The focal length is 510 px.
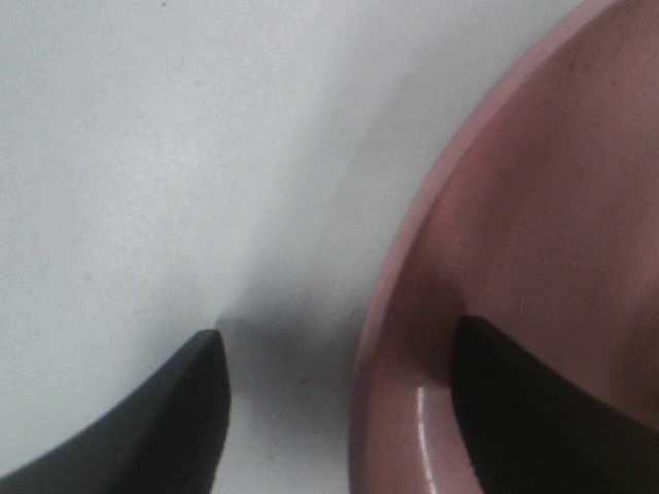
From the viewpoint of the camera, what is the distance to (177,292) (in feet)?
0.409

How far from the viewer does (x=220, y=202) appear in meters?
0.121

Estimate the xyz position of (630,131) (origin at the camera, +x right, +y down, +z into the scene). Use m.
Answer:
(0.064, -0.021, 0.112)

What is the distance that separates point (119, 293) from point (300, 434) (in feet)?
0.187

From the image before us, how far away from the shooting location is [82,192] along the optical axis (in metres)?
0.121

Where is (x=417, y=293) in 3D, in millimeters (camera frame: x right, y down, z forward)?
(20, 15, 118)

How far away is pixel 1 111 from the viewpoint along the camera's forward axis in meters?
0.117

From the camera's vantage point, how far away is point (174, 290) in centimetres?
12.5

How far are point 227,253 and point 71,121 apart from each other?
0.046 m

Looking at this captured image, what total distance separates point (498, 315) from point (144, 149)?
9.1 cm

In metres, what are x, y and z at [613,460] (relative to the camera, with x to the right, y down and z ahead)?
(0.036, 0.029, 0.066)

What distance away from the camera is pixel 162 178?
120 mm

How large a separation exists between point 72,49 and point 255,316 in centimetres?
7.3

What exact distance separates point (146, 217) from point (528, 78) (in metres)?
0.090

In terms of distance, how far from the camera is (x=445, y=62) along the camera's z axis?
116mm

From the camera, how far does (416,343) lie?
0.396ft

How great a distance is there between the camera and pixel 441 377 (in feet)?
0.403

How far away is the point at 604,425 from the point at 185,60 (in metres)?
0.106
